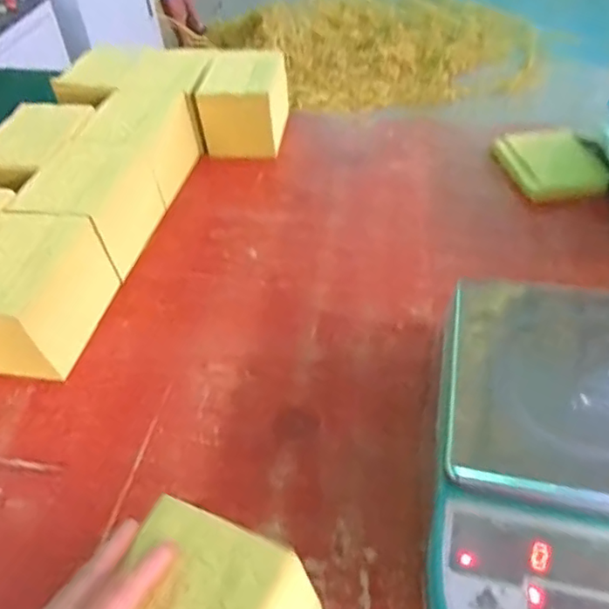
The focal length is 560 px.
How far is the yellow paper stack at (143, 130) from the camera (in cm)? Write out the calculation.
Edges: (109, 97), (194, 168)
Physical size ≈ 17.3 cm
Apparent size = √((194 - 109)² + (168 - 97)²) = 111 px
Distance = focal length × physical size / apparent size = 560 × 17.3 / 111 = 87.3 cm
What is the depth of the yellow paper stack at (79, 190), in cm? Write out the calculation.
Edges: (31, 177), (144, 247)
Physical size ≈ 18.3 cm
Apparent size = √((144 - 31)² + (247 - 177)²) = 133 px
Distance = focal length × physical size / apparent size = 560 × 18.3 / 133 = 77.1 cm
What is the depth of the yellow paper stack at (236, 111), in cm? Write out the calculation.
Edges: (243, 50), (243, 158)
Physical size ≈ 18.8 cm
Apparent size = 158 - 50 = 108 px
Distance = focal length × physical size / apparent size = 560 × 18.8 / 108 = 97.5 cm
